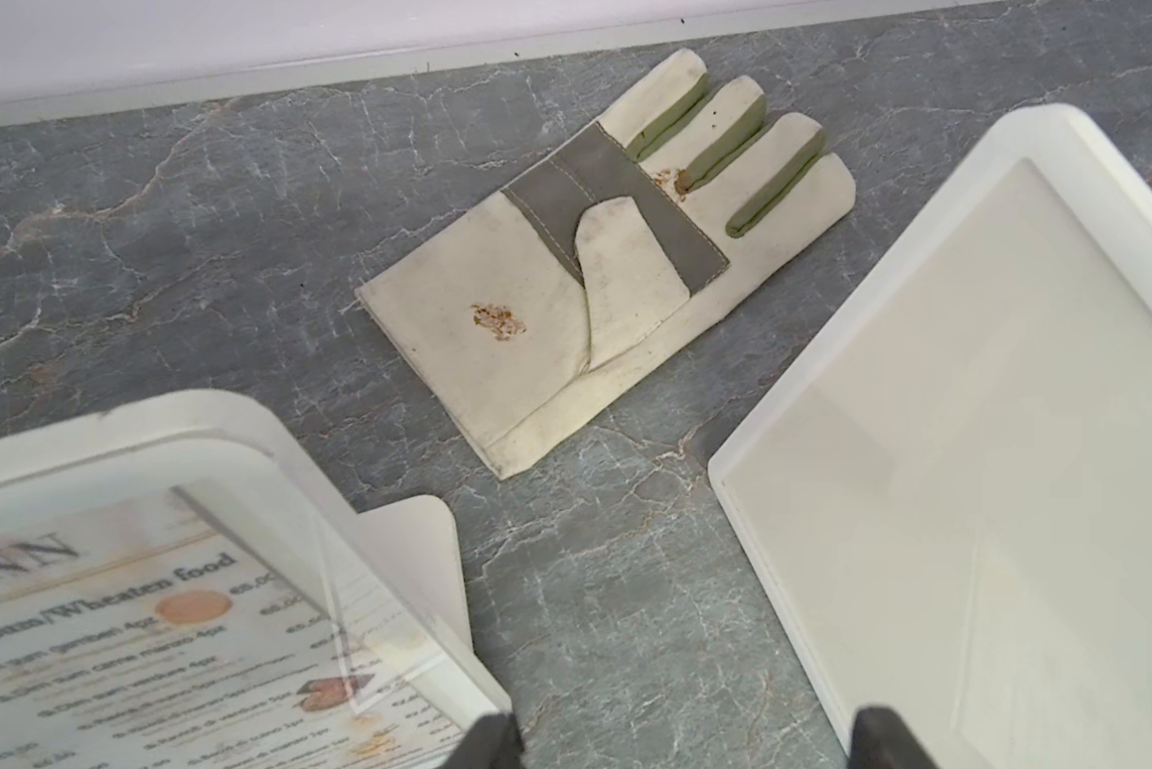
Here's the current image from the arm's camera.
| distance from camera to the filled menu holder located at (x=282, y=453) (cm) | 13 |
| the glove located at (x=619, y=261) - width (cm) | 13 |
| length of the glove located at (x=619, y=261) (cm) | 25 |
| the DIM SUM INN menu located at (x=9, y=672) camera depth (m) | 0.15 |
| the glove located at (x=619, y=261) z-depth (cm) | 37 |
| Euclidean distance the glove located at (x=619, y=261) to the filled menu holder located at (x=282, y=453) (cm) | 25 |
